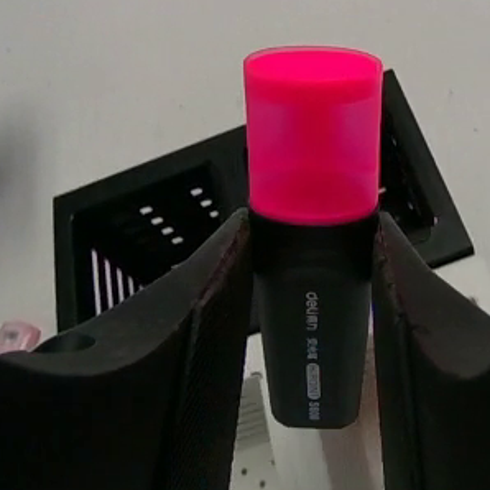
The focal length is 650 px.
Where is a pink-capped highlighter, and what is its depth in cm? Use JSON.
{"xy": [314, 97], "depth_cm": 12.2}
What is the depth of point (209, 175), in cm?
32.5
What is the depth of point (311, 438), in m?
0.240
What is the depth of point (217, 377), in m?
0.093
